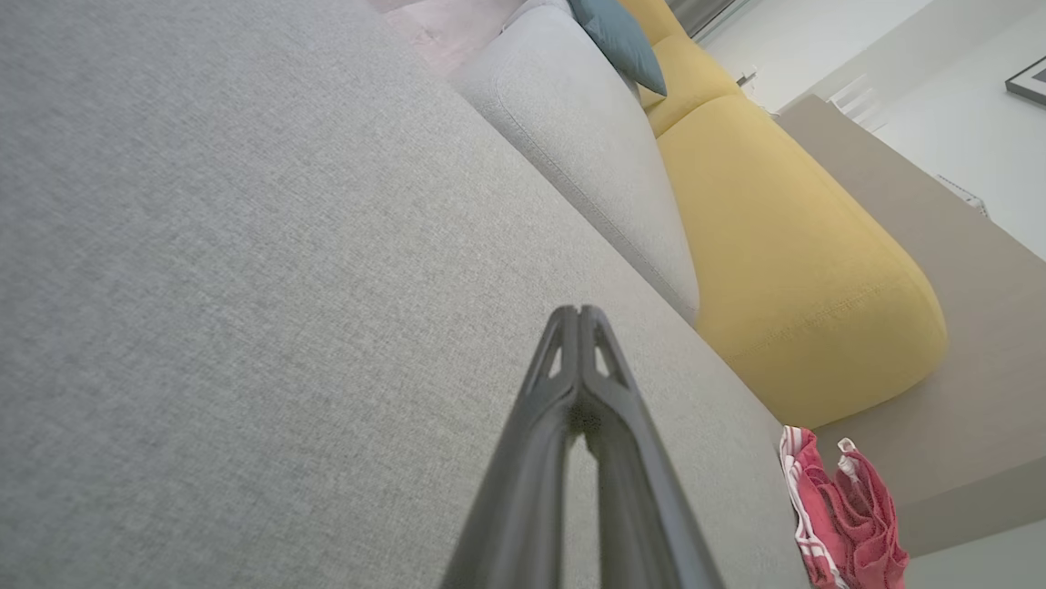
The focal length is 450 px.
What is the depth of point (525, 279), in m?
0.299
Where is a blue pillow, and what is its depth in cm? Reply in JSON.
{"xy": [614, 30], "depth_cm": 154.2}
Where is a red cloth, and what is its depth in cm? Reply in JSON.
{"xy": [849, 528], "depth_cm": 43.1}
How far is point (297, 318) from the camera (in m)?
0.170
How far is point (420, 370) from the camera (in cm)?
20.0
